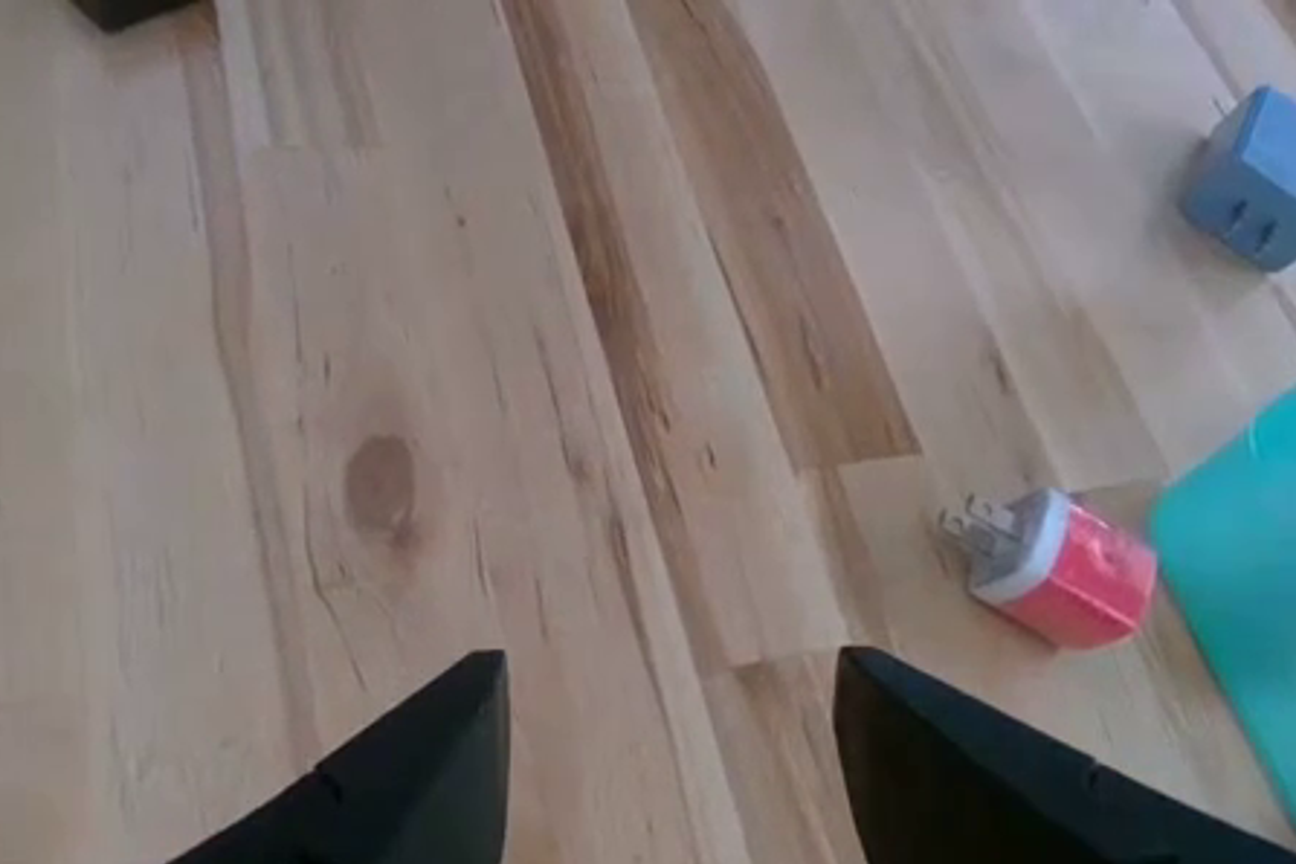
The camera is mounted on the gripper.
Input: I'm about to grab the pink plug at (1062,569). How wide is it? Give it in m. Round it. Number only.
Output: 0.03
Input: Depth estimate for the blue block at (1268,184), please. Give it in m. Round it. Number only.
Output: 0.33
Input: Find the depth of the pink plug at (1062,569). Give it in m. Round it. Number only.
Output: 0.23
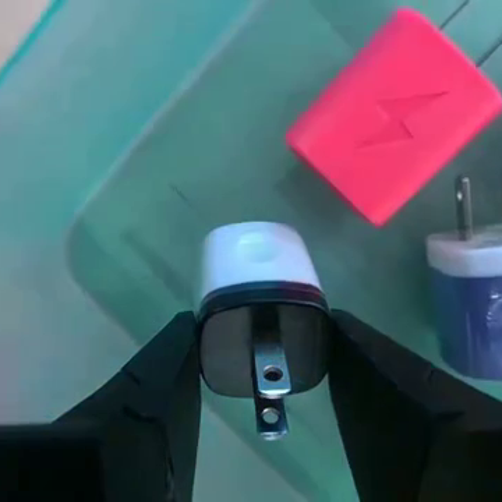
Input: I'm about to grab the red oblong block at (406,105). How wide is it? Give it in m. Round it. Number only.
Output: 0.04
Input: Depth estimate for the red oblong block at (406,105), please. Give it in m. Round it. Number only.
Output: 0.09
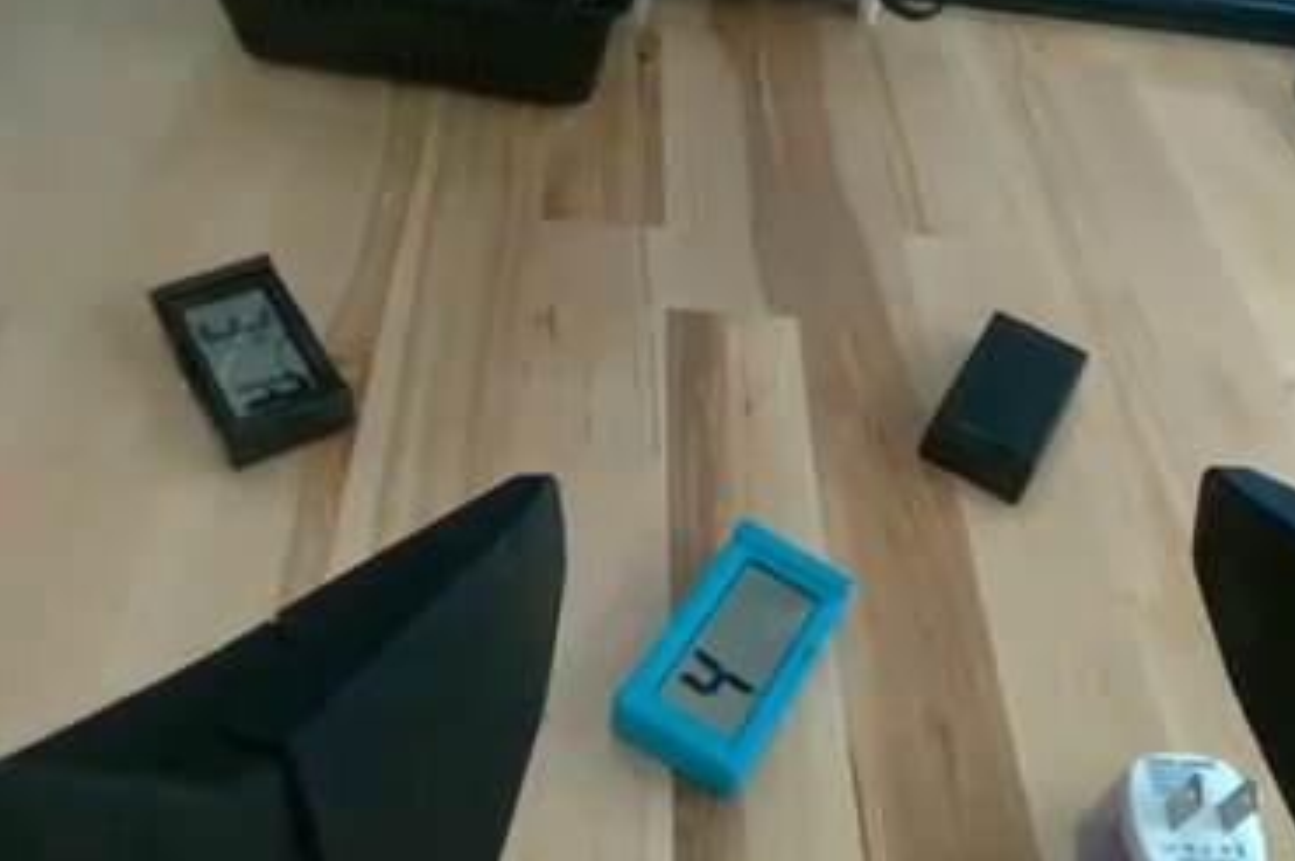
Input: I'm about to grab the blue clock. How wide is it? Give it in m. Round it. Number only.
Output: 0.03
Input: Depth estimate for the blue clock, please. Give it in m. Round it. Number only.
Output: 0.27
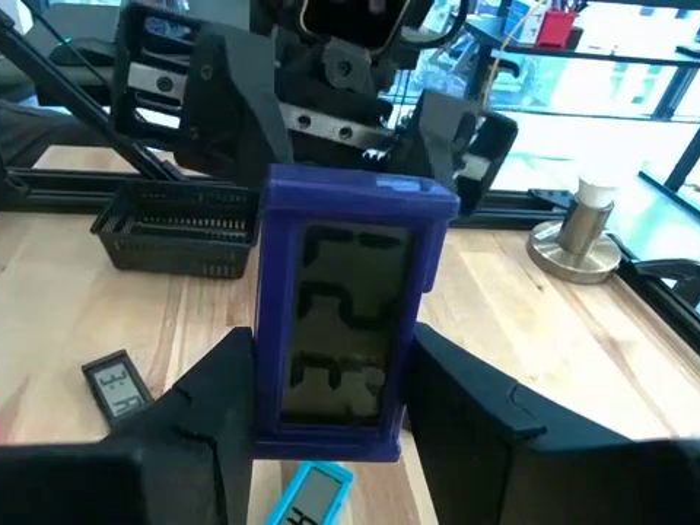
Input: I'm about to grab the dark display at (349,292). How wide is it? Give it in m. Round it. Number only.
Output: 0.02
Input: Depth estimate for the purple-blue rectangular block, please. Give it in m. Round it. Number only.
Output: 0.08
